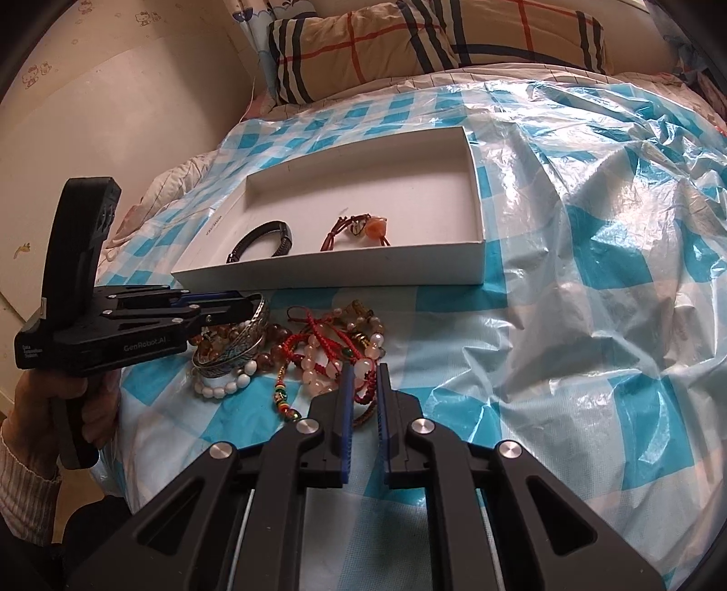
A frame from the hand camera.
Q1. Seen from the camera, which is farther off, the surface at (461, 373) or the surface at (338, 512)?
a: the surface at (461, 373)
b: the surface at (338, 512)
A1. a

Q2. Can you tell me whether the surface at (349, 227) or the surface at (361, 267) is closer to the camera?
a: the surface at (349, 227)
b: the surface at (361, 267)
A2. b

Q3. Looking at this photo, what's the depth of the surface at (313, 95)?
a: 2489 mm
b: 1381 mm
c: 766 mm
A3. c

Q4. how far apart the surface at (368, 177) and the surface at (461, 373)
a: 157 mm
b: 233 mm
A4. b

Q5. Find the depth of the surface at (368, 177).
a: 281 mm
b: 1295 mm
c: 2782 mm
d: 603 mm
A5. a

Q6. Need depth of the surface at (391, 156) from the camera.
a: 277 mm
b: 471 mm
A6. a

